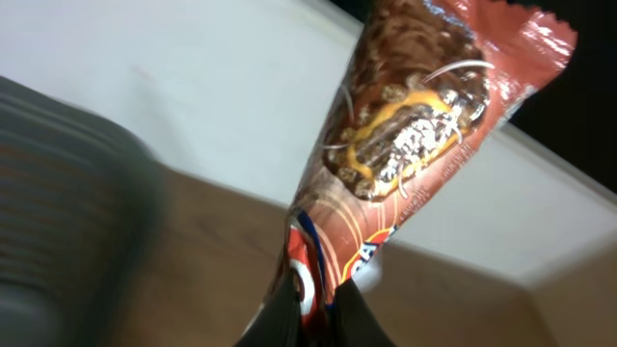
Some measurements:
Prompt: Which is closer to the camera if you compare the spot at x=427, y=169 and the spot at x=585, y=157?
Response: Of the spot at x=427, y=169 and the spot at x=585, y=157, nearest the camera position is the spot at x=427, y=169.

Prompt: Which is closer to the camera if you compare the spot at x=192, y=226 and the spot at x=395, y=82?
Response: Of the spot at x=192, y=226 and the spot at x=395, y=82, nearest the camera position is the spot at x=395, y=82.

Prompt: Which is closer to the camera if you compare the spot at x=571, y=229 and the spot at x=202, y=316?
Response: Of the spot at x=571, y=229 and the spot at x=202, y=316, nearest the camera position is the spot at x=202, y=316.

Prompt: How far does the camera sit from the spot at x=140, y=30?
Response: Relative to the camera, the spot at x=140, y=30 sits at a depth of 41.3 centimeters.

